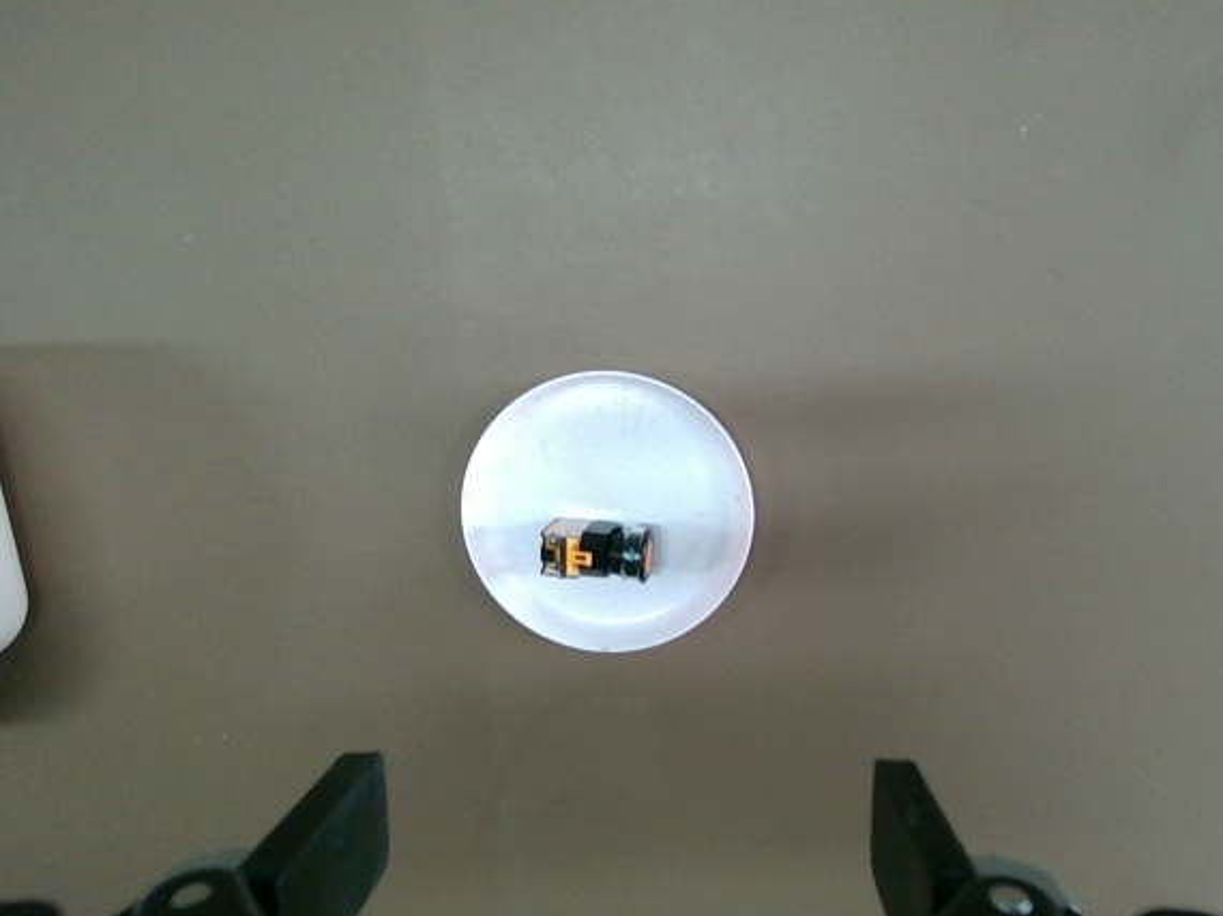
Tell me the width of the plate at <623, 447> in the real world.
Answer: 0.186 m
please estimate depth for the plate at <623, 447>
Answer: 0.532 m
